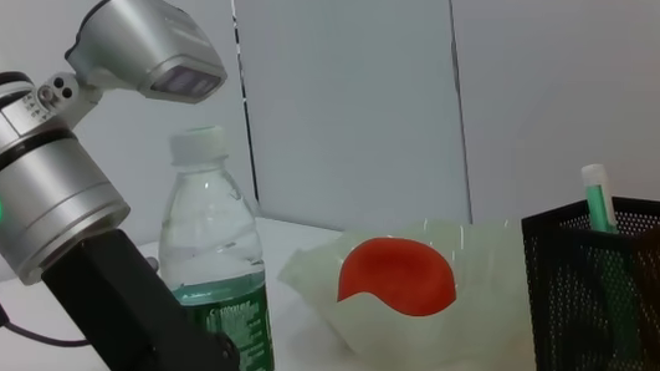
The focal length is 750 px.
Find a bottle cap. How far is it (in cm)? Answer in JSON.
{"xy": [201, 145], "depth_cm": 43.0}
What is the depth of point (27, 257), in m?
0.34
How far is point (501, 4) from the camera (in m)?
0.68
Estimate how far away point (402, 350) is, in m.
0.49
